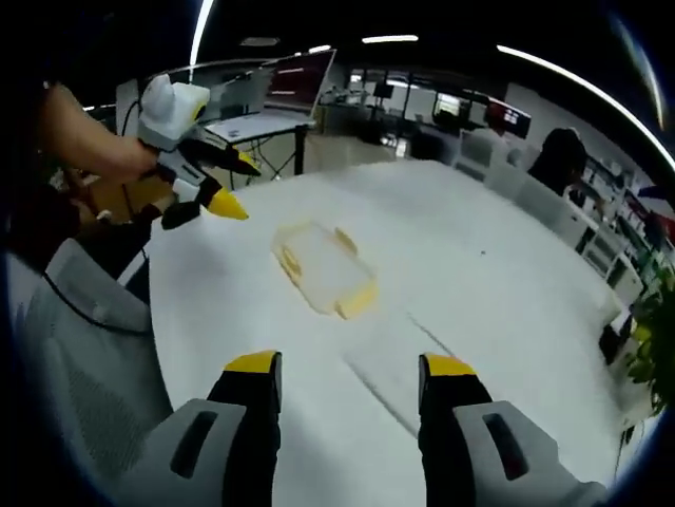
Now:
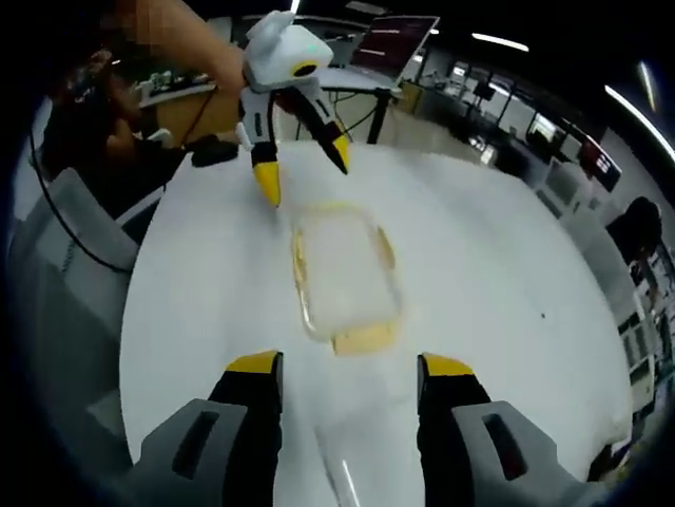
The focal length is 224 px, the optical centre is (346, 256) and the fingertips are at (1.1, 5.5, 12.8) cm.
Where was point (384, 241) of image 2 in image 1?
[344, 237]
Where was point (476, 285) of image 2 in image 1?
[422, 249]
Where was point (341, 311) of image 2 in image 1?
[332, 291]
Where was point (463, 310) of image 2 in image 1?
[418, 268]
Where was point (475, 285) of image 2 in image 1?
[421, 249]
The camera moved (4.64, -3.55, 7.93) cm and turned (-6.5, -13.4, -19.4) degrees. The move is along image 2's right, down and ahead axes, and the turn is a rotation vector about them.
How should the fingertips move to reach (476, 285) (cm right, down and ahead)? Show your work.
In image 1: (422, 249)
Lens distortion: too large to triangulate
Depth ~ 27.3 cm
Right of the camera ~ 18.0 cm
Down from the camera ~ 4.0 cm
Offset = (right, down, depth) - fingertips = (18.0, 4.0, 27.3) - (1.1, 5.5, 12.8) = (16.9, -1.5, 14.5) cm
Between the fingers? no
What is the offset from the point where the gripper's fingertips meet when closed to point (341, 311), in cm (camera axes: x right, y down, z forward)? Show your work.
In image 1: (332, 291)
Lens distortion: small
Corrected for the turn = (332, 291) rotated by (6.5, 13.4, 19.4) degrees = (377, 268)
Disparity in y = 268 - 311 = -43 px
Pixels from centre = 268 - 256 = 12 px
Depth = (focal length * move down - pixels from centre * move ahead) / disparity = (224 * (-3.55) - 12 * 7.93) / (-43) = (-795.2 - 95.16) / (-43) = -890.36 / (-43) = 20.7 cm
Right of the camera = (x - centre x) * depth / focal length = (341 - 346) * 20.7 / 224 = -0.5 cm
Down from the camera = (y - centre y) * depth / focal length = (311 - 256) * 20.7 / 224 = 5.1 cm
Offset = (right, down, depth) - fingertips = (-0.5, 5.1, 20.7) - (1.1, 5.5, 12.8) = (-1.6, -0.4, 7.9) cm
Between the fingers? no
